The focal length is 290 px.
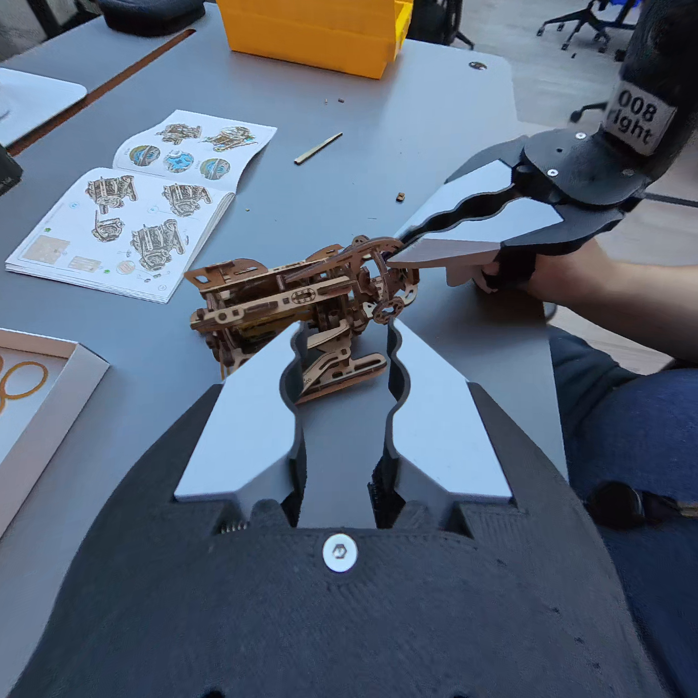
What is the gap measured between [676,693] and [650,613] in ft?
0.121

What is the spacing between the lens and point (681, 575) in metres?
0.174

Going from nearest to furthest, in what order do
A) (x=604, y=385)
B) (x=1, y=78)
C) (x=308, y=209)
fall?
1. (x=308, y=209)
2. (x=604, y=385)
3. (x=1, y=78)

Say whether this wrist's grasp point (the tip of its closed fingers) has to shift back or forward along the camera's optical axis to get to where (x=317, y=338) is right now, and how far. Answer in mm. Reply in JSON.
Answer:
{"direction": "forward", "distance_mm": 22}

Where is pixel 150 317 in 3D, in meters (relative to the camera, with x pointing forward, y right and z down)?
(0.238, -0.162, -0.026)

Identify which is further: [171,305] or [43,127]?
[43,127]

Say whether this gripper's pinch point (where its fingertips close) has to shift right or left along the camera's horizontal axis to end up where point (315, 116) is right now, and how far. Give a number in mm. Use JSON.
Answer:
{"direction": "left", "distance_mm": 47}

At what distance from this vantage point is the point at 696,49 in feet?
0.417

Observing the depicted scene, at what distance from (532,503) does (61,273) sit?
0.352 m

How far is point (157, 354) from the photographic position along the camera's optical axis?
8.79 inches

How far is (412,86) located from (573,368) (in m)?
0.510

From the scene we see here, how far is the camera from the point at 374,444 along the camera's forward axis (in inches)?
7.97

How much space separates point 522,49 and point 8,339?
4261 millimetres

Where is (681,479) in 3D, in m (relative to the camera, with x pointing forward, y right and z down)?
(0.192, 0.218, 0.086)

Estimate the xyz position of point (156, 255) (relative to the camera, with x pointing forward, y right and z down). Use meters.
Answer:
(0.264, -0.174, -0.085)

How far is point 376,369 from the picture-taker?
0.208m

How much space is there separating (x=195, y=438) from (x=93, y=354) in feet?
0.598

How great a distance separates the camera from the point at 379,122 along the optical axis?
422 mm

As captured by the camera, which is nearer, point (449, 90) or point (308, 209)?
point (308, 209)

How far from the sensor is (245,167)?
1.136 feet

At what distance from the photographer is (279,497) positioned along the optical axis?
0.073 m

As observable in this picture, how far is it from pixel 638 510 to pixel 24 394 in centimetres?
42.2

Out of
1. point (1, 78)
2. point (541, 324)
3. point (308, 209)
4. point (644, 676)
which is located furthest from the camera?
point (1, 78)

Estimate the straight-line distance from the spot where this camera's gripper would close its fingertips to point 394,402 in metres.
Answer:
0.092

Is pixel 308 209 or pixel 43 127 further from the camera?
pixel 43 127

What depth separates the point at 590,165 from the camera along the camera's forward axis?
7.09 inches

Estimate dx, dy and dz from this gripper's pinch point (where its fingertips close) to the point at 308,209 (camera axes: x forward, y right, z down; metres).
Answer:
(0.165, -0.043, -0.137)
